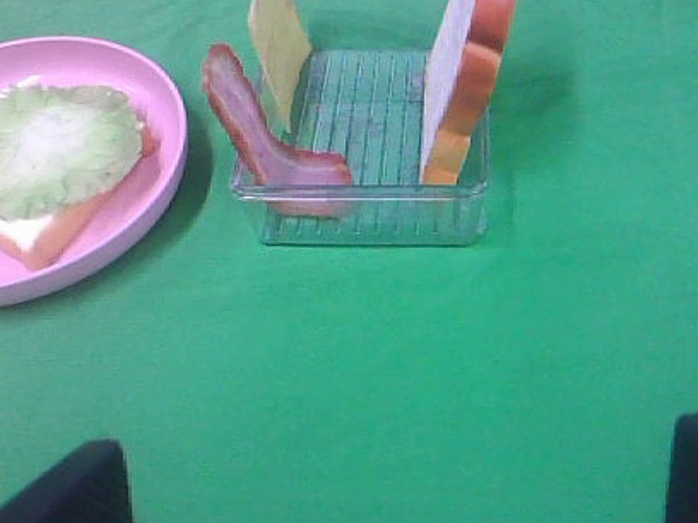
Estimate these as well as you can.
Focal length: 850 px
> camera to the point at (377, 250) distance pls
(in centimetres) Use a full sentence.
The range from the camera to the point at (377, 250) is 46.0 cm.
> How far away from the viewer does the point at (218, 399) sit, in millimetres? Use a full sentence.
The camera is separated from the point at (218, 399) by 410 mm.
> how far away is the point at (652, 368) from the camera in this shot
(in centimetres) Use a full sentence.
The point at (652, 368) lies at roughly 39.7 cm from the camera.
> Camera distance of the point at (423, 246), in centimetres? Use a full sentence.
Looking through the camera, the point at (423, 246) is about 45.9 cm away.
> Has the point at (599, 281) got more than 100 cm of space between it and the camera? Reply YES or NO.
NO
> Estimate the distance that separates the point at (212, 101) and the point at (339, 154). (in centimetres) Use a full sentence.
The point at (339, 154) lies at a distance from the point at (212, 101) of about 8.3 cm.
